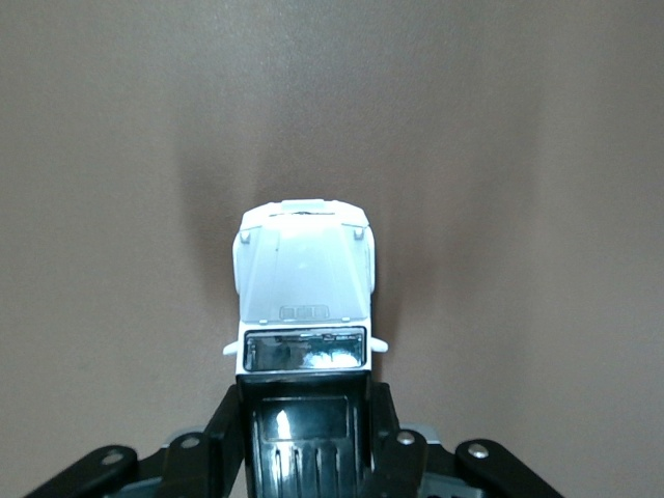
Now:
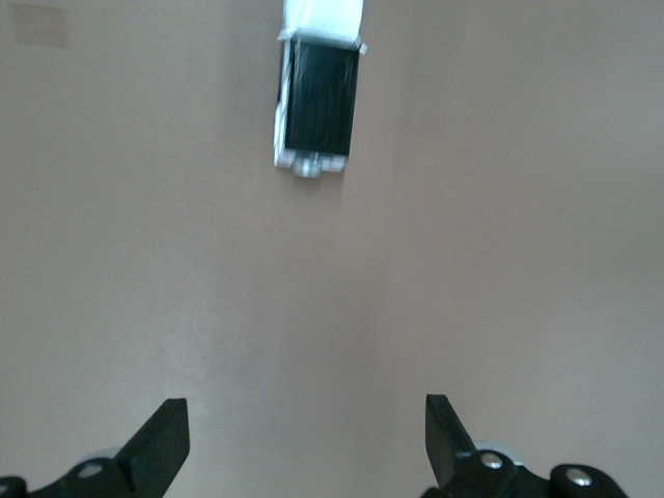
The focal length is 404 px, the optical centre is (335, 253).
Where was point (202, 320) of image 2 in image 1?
[146, 305]
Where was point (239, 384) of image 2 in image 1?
hidden
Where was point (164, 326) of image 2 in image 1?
[82, 320]
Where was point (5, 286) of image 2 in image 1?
out of view
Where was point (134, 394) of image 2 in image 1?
[55, 443]
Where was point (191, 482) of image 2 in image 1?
out of view
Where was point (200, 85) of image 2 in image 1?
out of view
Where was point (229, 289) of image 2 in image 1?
[185, 244]
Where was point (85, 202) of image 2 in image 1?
out of view
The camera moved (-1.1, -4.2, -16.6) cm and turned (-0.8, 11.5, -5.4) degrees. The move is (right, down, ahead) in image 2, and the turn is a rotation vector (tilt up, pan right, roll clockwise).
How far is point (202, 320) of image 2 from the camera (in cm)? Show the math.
Same point in image 1: (146, 305)
Lens distortion: small
With the camera's turn undone = (146, 305) rotated by (0.8, -11.5, 5.4) degrees = (31, 281)
Parallax in x = 31 - 202 = -171 px
Pixels from centre = 31 - 335 = -304 px
Depth = (focal length × move right - pixels from centre × move ahead) / parallax = (404 × (-1.1) - (-304) × (-16.6)) / (-171) = (-444.4 - 5046.4) / (-171) = -5490.8 / (-171) = 32.1 cm
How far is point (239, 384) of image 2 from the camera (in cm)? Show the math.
Same point in image 1: hidden, so can't triangulate
Depth by eye ≈ 33.9 cm
